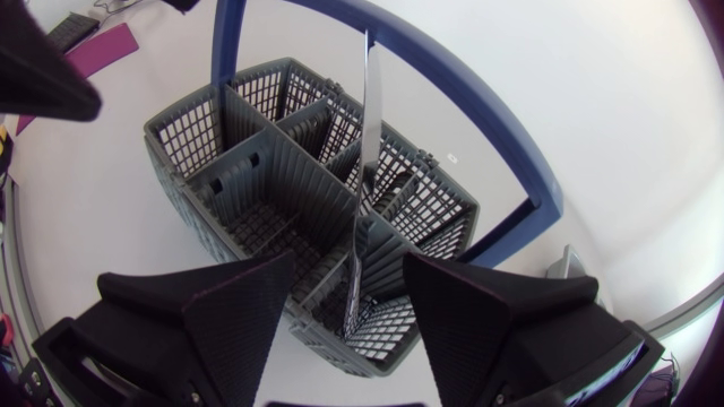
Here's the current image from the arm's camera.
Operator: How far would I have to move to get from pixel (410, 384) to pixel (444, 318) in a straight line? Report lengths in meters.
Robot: I get 0.206 meters.
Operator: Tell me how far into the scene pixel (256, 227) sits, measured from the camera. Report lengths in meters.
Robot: It's 0.229 meters away.
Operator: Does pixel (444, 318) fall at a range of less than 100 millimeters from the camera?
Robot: yes
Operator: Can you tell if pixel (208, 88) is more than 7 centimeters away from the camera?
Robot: yes
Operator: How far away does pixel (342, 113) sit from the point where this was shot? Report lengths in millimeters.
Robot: I'd say 221 millimeters.
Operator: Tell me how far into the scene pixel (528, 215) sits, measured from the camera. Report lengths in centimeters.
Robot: Somewhere near 8.5 centimeters.
